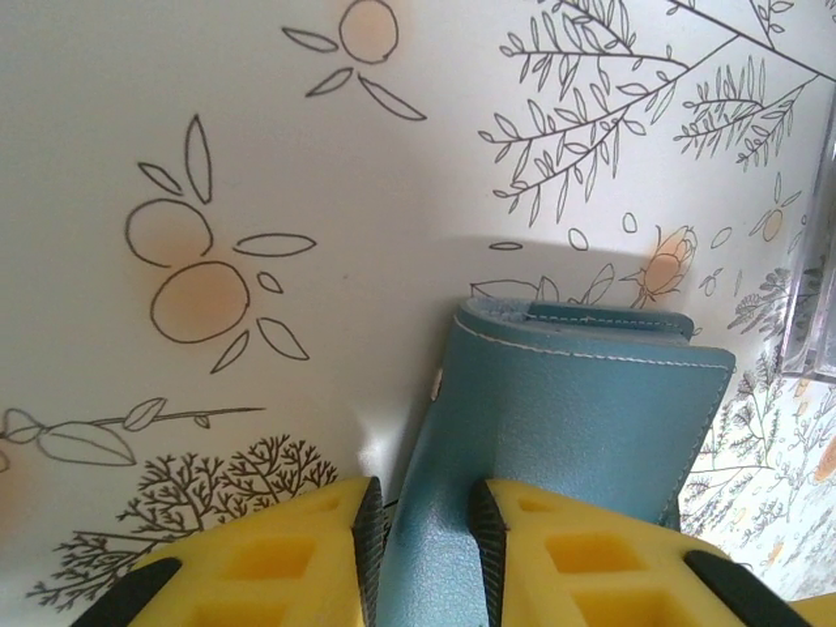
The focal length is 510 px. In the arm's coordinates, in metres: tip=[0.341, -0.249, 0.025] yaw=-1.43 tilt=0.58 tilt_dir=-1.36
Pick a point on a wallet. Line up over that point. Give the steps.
Wallet: pixel (588, 404)
Spot straight below the gripper: (432, 500)
Gap right in the picture ≈ 0.028 m
Gap up in the picture ≈ 0.016 m
Picture right, in the arm's axes = (cos(yaw), sin(yaw)) = (cos(-1.43), sin(-1.43)) = (0.140, -0.990)
Picture up, in the arm's axes = (-sin(yaw), cos(yaw)) = (0.990, 0.140)
Move = gap right × picture right + gap up × picture up = 0.028 × (0.140, -0.990) + 0.016 × (0.990, 0.140) = (0.020, -0.025) m
Goal = tip + move = (0.341, -0.249) + (0.020, -0.025) = (0.361, -0.274) m
Length of the move = √(0.020² + (-0.025)²) = 0.032 m
Lined up before moving (within 0.02 m)? 0.032 ≥ 0.02, so no
